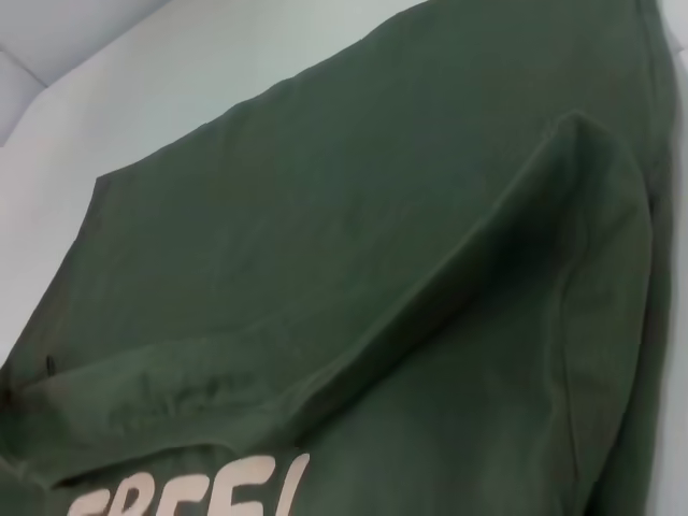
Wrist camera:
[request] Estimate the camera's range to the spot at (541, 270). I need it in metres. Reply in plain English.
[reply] Estimated at 0.278 m.
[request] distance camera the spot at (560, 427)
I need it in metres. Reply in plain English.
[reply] Around 0.231 m.
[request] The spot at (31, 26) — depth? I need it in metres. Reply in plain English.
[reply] The depth is 1.039 m.
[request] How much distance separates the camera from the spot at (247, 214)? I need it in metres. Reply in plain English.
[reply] I'd estimate 0.466 m.
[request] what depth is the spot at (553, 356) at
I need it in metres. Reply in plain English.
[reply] The spot at (553, 356) sits about 0.250 m away.
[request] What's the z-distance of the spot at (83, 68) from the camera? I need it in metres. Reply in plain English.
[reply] Roughly 1.059 m.
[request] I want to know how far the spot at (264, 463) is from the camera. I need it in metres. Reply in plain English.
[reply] Looks like 0.305 m.
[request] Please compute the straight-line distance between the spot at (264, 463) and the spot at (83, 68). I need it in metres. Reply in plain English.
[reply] About 0.941 m, straight-line.
